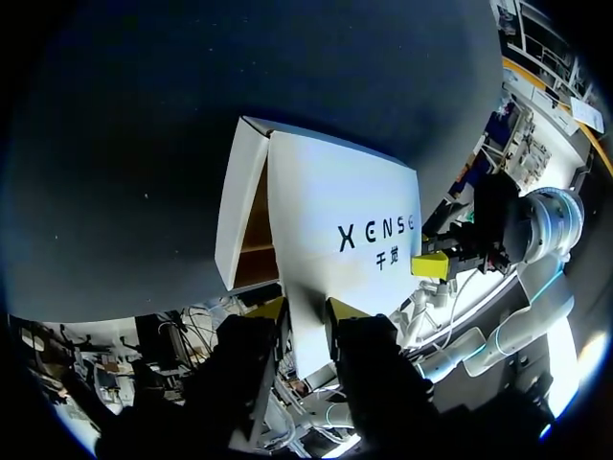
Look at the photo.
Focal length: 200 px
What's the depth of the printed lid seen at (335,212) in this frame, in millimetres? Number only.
116
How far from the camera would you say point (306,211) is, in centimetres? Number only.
10.2
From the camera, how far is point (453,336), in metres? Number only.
3.470
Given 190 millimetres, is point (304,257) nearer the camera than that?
Yes.
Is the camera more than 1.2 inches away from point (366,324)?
Yes.
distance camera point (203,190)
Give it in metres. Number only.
0.133
